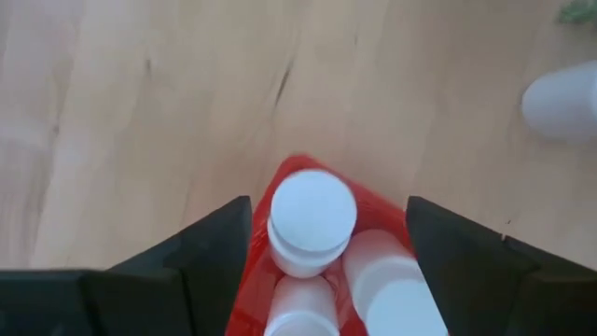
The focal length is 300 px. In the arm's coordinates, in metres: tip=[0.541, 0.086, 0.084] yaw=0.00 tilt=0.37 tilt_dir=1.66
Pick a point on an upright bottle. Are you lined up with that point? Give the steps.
Upright bottle: at (310, 221)
Where the gripper would land: (325, 215)
Error right in the image ≈ -0.006 m
Error up in the image ≈ -0.002 m
Image right, in the arm's axes = (cos(yaw), sin(yaw)) = (cos(0.00), sin(0.00)) = (1.000, 0.000)
Image up, in the arm's axes = (-sin(yaw), cos(yaw)) = (0.000, 1.000)
Move = error right × image right + error up × image up = -0.006 × (1.000, 0.000) + (-0.002) × (0.000, 1.000) = (-0.006, -0.002) m
Goal = tip + move = (0.541, 0.086) + (-0.006, -0.002) = (0.535, 0.084) m
Length of the move = √((-0.006)² + (-0.002)²) = 0.006 m
Lined up (within 0.02 m)? 0.006 < 0.02, so yes
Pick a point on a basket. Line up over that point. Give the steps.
Basket: at (259, 221)
Where the gripper would land: (325, 215)
Error right in the image ≈ -0.038 m
Error up in the image ≈ -0.015 m
Image right, in the arm's axes = (cos(yaw), sin(yaw)) = (cos(0.00), sin(0.00)) = (1.000, 0.000)
Image up, in the arm's axes = (-sin(yaw), cos(yaw)) = (0.000, 1.000)
Move = error right × image right + error up × image up = -0.038 × (1.000, 0.000) + (-0.015) × (0.000, 1.000) = (-0.038, -0.015) m
Goal = tip + move = (0.541, 0.086) + (-0.038, -0.015) = (0.503, 0.071) m
Length of the move = √((-0.038)² + (-0.015)²) = 0.041 m
Lined up before moving (within 0.02 m)? 0.041 ≥ 0.02, so no
